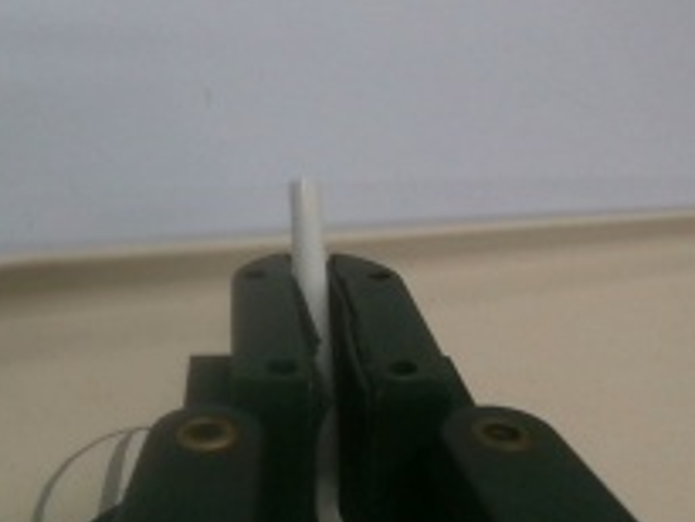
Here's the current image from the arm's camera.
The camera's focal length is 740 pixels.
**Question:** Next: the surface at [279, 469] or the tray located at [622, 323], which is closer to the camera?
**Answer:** That would be the surface at [279, 469].

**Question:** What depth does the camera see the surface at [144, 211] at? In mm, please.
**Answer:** Estimated at 178 mm.

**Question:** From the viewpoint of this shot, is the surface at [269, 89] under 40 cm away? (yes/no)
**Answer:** Yes.

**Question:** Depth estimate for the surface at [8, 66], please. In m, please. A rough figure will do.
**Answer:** Somewhere near 0.18 m.

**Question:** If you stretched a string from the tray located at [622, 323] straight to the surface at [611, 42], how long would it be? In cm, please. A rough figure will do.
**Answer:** Close to 16 cm.

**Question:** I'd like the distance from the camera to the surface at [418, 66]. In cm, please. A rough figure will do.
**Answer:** It's roughly 27 cm from the lens.

